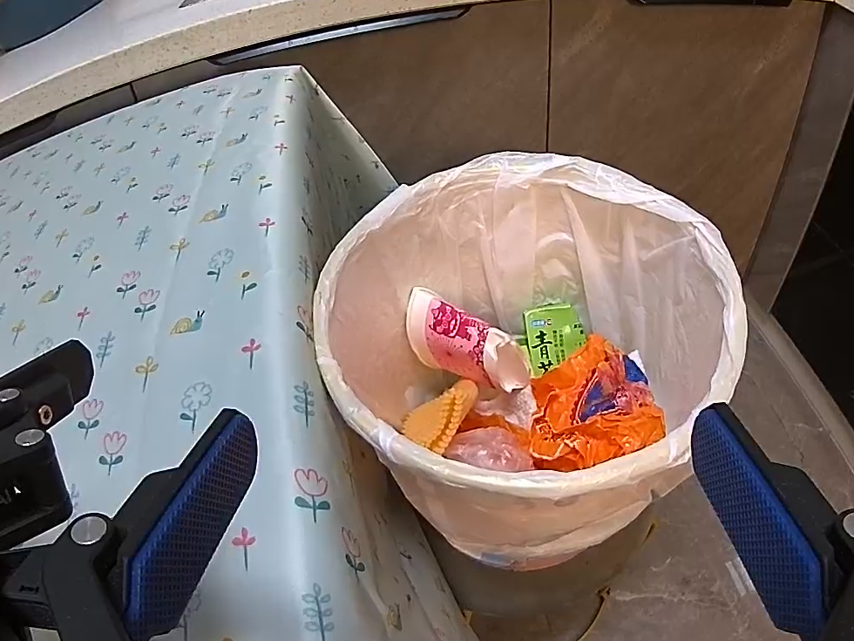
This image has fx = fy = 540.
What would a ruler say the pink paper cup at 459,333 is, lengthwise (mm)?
103
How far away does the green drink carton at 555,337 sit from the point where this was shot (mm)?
430
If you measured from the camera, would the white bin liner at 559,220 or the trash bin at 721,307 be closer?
trash bin
